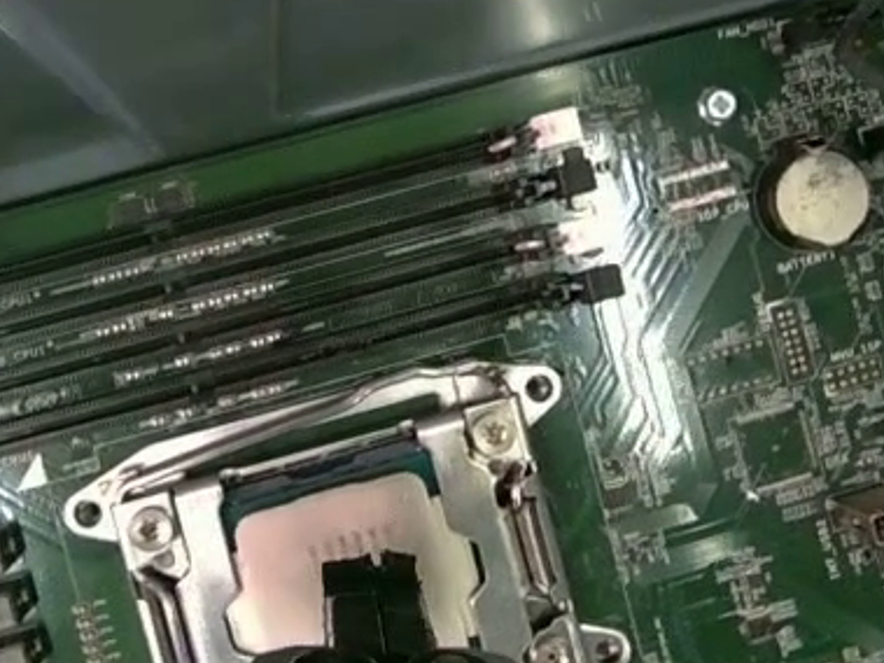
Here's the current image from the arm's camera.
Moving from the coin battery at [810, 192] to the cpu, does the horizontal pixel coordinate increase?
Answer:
no
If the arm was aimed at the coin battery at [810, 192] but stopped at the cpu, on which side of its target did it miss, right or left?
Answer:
left
